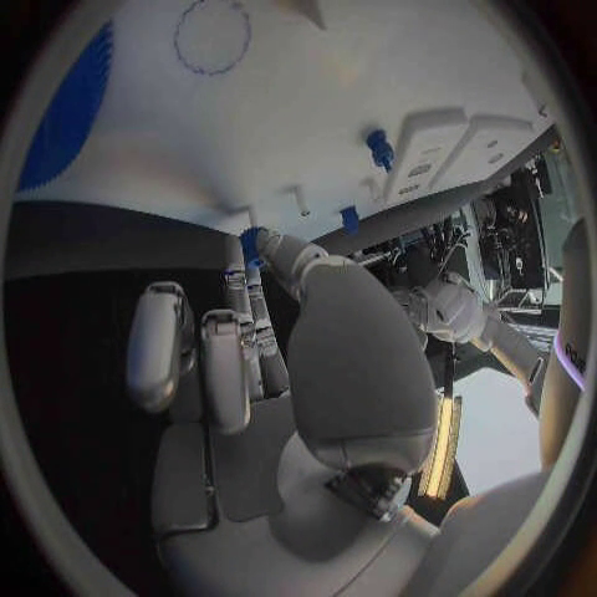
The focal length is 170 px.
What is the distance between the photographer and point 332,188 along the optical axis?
0.456 ft

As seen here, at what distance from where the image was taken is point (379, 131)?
0.259 ft

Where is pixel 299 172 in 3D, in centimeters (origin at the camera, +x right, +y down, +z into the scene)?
(0.4, -7.1, 10.6)

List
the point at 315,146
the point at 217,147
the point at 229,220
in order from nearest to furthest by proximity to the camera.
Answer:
1. the point at 217,147
2. the point at 315,146
3. the point at 229,220

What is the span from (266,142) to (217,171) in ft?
0.102

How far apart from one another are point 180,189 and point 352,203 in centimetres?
17.5

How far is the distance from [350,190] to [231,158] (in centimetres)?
11.9

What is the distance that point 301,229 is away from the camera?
218 mm

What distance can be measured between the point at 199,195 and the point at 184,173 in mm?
22

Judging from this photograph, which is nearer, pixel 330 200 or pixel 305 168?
pixel 305 168

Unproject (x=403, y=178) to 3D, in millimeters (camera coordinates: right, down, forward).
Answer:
(106, -93, 126)

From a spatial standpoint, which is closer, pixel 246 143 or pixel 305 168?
pixel 246 143

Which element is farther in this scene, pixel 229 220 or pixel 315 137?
pixel 229 220

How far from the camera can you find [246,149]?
0.074 metres

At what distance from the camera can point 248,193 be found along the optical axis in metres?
0.110

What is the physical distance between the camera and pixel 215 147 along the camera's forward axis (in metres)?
0.065

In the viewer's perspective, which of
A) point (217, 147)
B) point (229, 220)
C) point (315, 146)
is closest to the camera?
point (217, 147)

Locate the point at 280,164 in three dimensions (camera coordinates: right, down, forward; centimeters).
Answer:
(-0.9, -6.8, 9.4)

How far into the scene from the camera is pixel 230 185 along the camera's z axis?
3.78 inches

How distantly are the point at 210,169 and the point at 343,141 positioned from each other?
0.082 m

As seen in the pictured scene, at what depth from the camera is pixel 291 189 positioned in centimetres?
12.4

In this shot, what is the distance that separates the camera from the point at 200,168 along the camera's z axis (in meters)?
0.072

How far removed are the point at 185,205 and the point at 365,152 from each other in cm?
13.0
